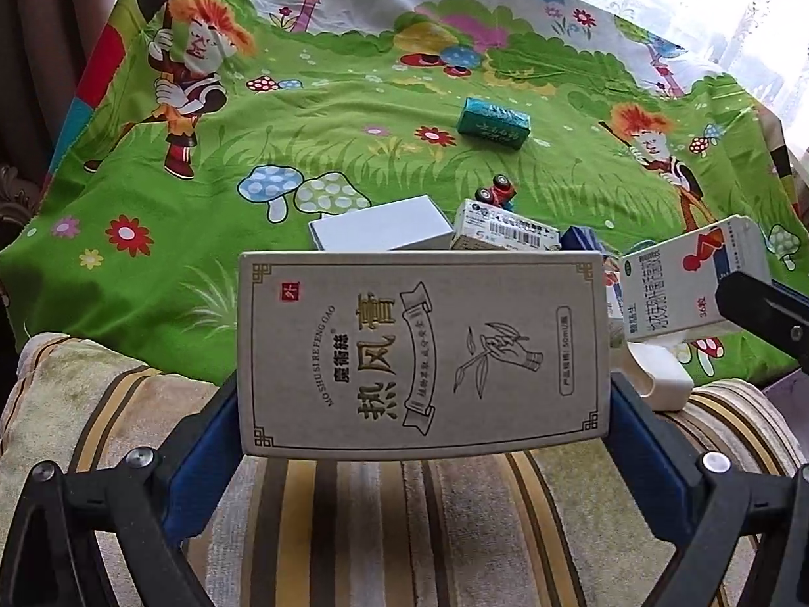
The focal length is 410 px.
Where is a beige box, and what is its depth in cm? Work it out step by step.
Position in the image: (402, 352)
Edge pixels: (423, 251), (424, 457)
Span in the image = sqrt((424 - 423)**2 + (457 - 251)**2) = 206 px
Actual span ~ 5.0 cm
Distance = focal length * actual span / span in the image = 410 * 5.0 / 206 = 10.0 cm
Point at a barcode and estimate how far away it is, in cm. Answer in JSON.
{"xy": [497, 227], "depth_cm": 26.3}
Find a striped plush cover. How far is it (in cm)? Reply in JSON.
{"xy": [519, 551], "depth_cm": 11.1}
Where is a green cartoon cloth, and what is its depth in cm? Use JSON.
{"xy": [303, 79], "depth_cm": 41.7}
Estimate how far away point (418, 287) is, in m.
0.096
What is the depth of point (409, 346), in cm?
9.3
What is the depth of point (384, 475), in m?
0.133
